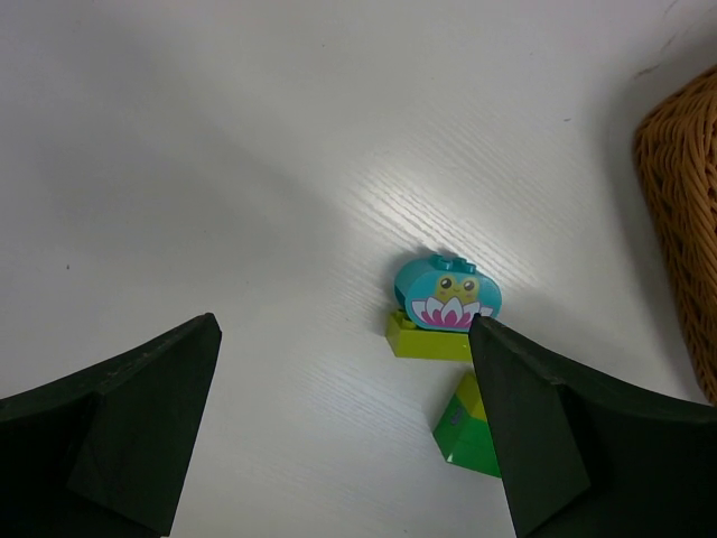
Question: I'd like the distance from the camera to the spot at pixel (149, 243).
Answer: 265 millimetres

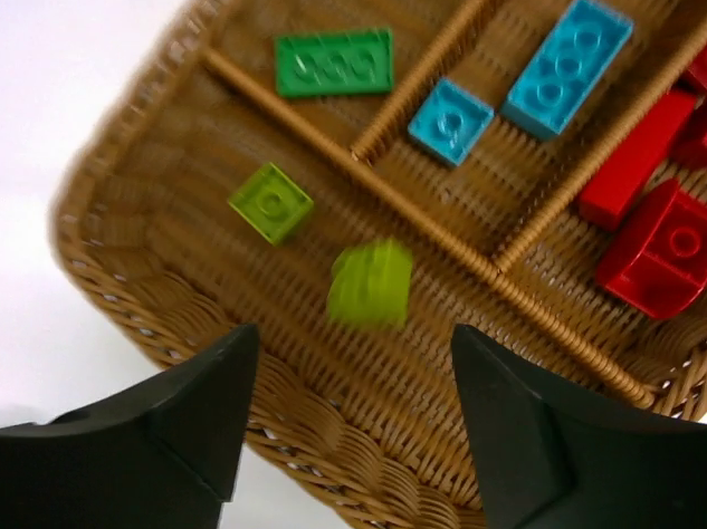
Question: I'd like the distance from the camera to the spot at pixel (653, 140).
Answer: 206 millimetres

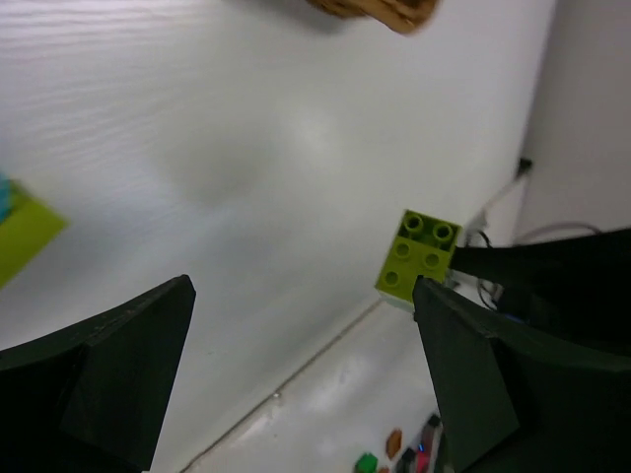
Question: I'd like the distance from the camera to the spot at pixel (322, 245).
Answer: 369 millimetres

